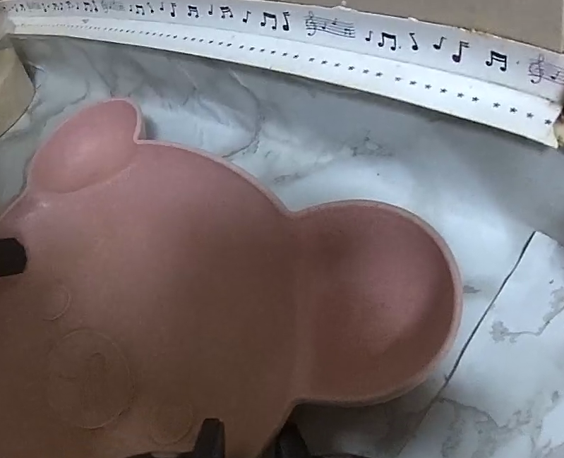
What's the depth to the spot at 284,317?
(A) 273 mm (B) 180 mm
B
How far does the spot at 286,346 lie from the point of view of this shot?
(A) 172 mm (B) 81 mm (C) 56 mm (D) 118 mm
A
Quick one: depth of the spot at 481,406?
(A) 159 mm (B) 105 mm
A
